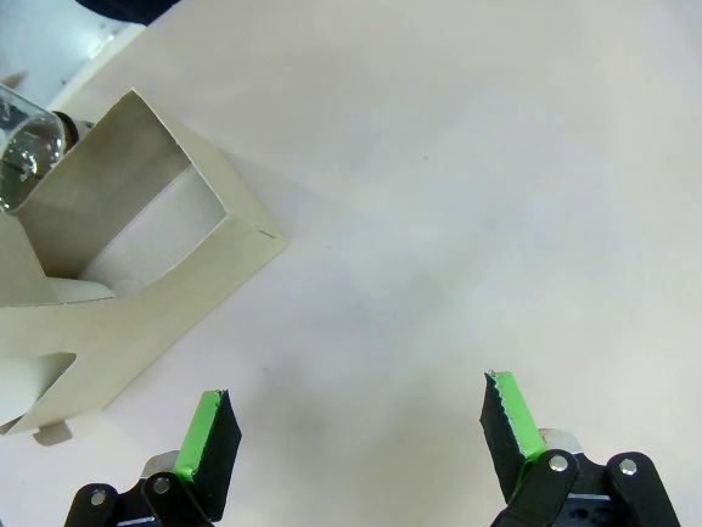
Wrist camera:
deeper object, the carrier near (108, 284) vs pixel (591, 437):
The carrier near (108, 284)
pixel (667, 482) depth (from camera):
20.6 centimetres
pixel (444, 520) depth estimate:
22.5 centimetres
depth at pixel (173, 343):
25.7 centimetres
